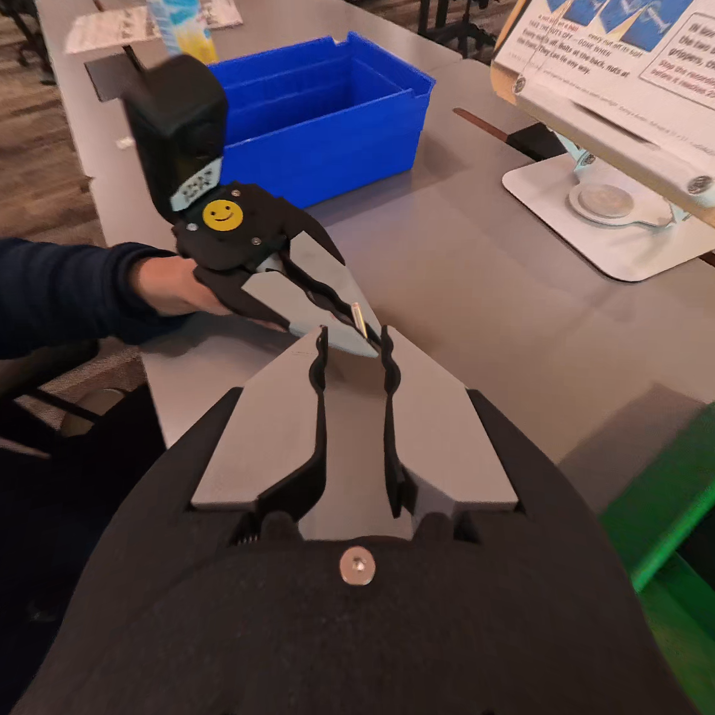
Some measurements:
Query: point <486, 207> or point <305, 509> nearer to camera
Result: Point <305, 509>.
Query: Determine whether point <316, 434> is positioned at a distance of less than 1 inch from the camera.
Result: No.
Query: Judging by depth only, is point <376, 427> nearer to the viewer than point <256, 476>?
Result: No.
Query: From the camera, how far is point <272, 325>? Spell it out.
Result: Ten inches.
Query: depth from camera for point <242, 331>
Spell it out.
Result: Twelve inches.
